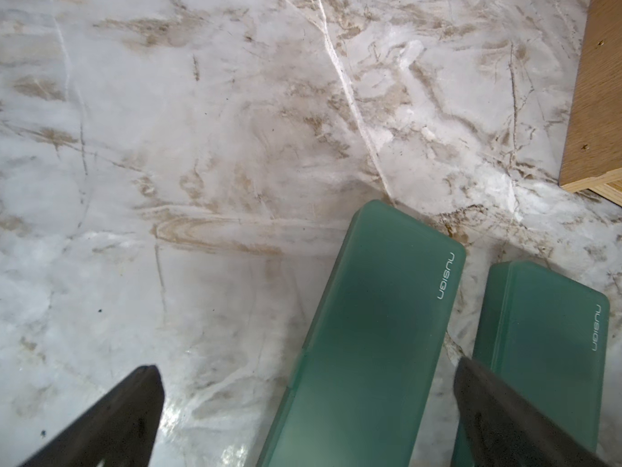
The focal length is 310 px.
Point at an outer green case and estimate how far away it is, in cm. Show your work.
Location: (348, 415)
Edge pixels: (308, 330), (432, 378)
Size in pixels = sqrt((432 - 308)^2 + (378 - 330)^2) = 133 px
Physical size ≈ 7.0 cm
Distance from the camera = focal length * physical size / size in pixels = 310 * 7.0 / 133 = 16.3 cm
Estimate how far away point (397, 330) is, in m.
0.164
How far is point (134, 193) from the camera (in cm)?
17.9
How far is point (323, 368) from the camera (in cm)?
15.3
